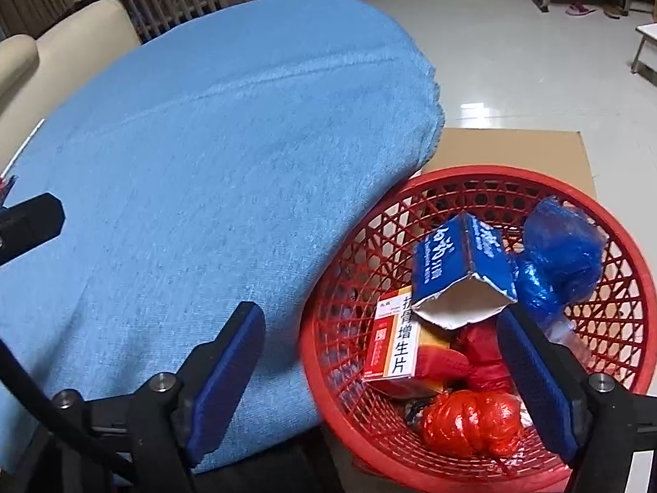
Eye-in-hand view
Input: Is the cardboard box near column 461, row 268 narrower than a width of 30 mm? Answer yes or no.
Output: No.
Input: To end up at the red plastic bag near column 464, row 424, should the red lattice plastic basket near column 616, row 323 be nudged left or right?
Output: Left.
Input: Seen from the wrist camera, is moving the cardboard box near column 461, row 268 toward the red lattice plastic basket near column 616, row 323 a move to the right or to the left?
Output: Right.
